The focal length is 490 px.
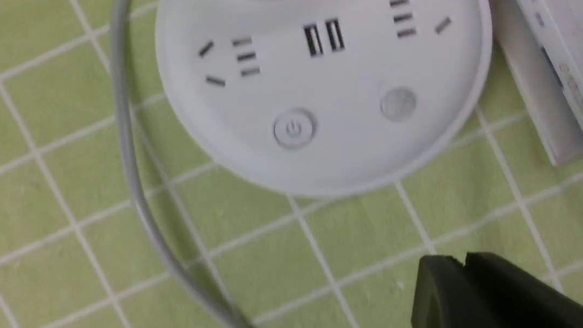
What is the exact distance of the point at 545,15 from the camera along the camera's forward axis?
195 millimetres

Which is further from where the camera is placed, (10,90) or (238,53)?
(10,90)

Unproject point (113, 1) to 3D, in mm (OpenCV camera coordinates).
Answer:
(-80, -73, 219)

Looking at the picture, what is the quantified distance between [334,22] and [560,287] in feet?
0.530

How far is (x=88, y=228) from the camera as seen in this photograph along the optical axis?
22.3 centimetres

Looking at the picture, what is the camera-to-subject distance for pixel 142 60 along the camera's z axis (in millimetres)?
221

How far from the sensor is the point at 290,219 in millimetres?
227

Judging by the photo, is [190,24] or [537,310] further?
[190,24]

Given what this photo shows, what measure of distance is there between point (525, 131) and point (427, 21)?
75mm

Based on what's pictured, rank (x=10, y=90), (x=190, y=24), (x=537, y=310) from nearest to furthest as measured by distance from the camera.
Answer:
(x=537, y=310), (x=190, y=24), (x=10, y=90)

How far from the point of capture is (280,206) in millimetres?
227

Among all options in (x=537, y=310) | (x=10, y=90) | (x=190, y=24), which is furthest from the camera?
(x=10, y=90)

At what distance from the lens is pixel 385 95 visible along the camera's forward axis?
0.196 m

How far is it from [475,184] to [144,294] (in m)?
0.162

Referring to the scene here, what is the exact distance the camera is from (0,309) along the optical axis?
0.732ft

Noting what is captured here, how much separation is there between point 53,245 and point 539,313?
0.203 meters

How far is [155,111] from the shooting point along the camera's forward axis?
0.222 meters

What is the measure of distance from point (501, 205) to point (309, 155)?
98 mm

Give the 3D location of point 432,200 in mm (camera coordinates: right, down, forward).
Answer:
(65, 17, 230)

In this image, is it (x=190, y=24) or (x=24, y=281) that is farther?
(x=24, y=281)

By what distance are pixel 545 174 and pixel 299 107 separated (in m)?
0.123

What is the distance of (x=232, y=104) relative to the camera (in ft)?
0.637

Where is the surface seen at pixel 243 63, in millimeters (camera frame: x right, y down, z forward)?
(-19, -40, 193)
